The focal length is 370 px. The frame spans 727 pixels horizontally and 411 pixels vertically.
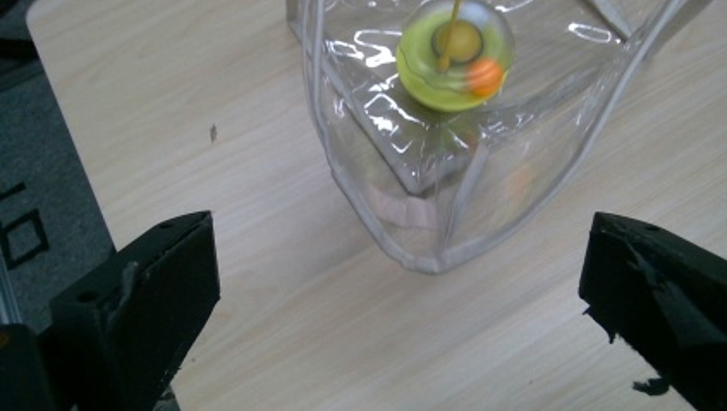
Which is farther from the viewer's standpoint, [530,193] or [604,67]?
[604,67]

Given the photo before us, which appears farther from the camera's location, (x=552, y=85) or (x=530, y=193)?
(x=552, y=85)

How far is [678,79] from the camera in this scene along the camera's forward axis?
32.1 centimetres

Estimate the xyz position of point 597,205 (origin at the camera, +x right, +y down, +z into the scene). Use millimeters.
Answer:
(188, 0, 297)

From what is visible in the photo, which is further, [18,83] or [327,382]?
[18,83]

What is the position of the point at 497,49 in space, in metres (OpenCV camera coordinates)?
(0.098, -0.115, 0.271)

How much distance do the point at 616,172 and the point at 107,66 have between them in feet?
1.499

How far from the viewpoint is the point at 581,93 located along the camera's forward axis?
1.053 ft

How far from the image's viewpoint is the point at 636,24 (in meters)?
0.333

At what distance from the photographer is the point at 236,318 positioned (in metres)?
0.287

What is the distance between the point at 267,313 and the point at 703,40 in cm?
44.3

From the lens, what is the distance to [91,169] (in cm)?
31.9

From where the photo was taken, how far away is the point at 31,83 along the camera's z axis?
1057mm

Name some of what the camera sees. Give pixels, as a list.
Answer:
- yellow-green ring (454,59)

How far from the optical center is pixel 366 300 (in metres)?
0.287

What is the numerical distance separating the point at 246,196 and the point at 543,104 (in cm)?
26.5

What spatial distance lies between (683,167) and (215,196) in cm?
38.6

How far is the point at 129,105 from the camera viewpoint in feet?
1.088
